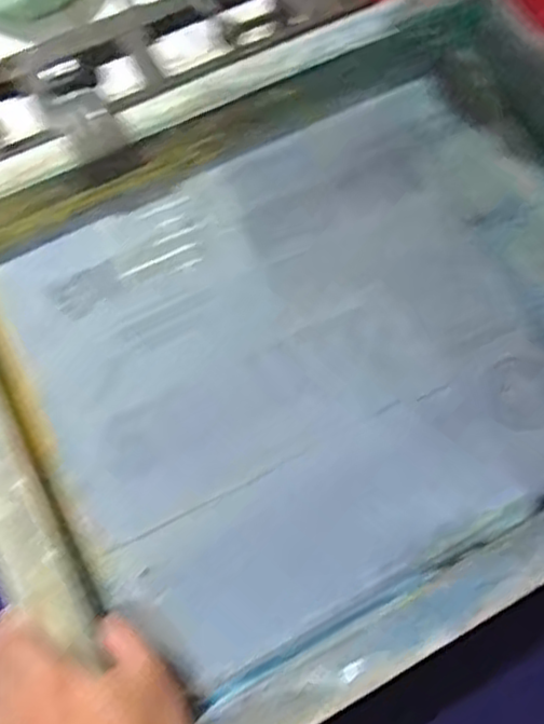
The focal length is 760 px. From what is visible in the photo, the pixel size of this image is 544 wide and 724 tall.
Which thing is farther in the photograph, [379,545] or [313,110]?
[313,110]

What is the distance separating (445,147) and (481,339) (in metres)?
0.180

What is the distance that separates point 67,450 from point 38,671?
16.4 centimetres

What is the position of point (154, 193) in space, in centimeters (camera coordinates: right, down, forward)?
(-9.9, -14.3, 63.6)

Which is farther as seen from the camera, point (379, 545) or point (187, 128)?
point (187, 128)

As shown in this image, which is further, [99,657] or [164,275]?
[164,275]

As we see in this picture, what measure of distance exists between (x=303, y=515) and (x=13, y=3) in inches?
55.21

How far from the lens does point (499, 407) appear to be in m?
0.590

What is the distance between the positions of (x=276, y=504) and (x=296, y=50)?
0.386 metres

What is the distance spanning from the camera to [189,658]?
1.703 ft

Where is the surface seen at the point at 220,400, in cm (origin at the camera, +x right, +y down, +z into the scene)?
(-4.0, 2.9, 59.3)

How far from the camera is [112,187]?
24.82 inches

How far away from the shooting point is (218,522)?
56.6 cm

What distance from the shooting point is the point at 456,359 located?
1.968ft

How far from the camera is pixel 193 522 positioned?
22.34 inches

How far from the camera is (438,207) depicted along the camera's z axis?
0.651m

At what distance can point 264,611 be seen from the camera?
1.761 feet

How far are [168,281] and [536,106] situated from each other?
352 mm

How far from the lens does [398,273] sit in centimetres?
62.8

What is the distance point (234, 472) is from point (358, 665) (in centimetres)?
16.3

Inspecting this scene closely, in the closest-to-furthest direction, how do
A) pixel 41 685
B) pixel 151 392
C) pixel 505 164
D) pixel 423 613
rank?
pixel 41 685 → pixel 423 613 → pixel 151 392 → pixel 505 164

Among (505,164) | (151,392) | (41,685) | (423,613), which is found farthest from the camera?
(505,164)

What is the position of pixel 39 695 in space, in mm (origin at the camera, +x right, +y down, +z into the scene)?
(-135, 193, 452)
